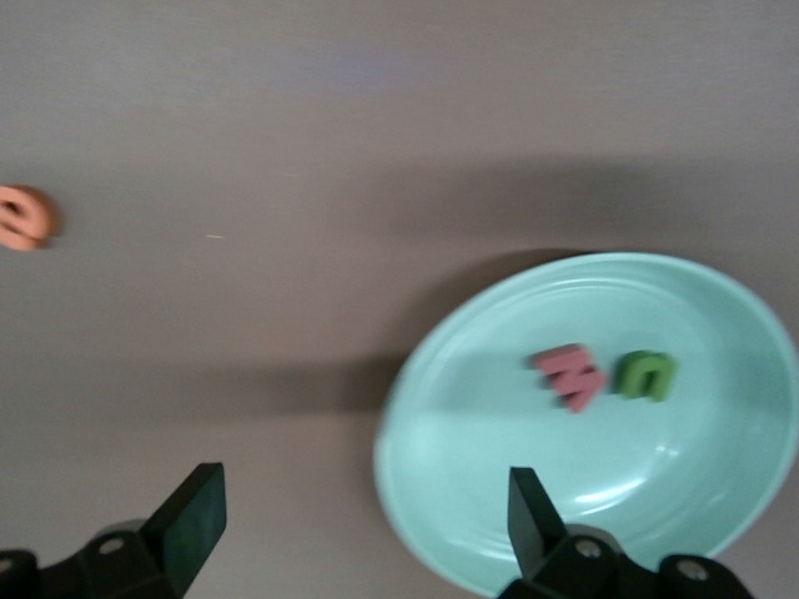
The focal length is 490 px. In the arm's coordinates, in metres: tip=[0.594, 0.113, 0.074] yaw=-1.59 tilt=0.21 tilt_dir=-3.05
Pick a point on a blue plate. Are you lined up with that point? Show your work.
Blue plate: at (678, 473)
Going straight down, the gripper lands at: (375, 372)
Offset right in the image ≈ 0.160 m
Offset up in the image ≈ -0.061 m
Image right, in the arm's axes = (cos(yaw), sin(yaw)) = (cos(-1.59), sin(-1.59)) = (-0.019, -1.000)
Image up, in the arm's axes = (-sin(yaw), cos(yaw)) = (1.000, -0.019)
Move = offset right * image right + offset up * image up = 0.160 * (-0.019, -1.000) + (-0.061) * (1.000, -0.019) = (-0.064, -0.159) m
New position = tip + move = (0.594, 0.113) + (-0.064, -0.159) = (0.530, -0.046) m
Length of the move = sqrt((-0.064)^2 + (-0.159)^2) = 0.171 m
Lined up (within 0.02 m)? 0.171 >= 0.02, so no
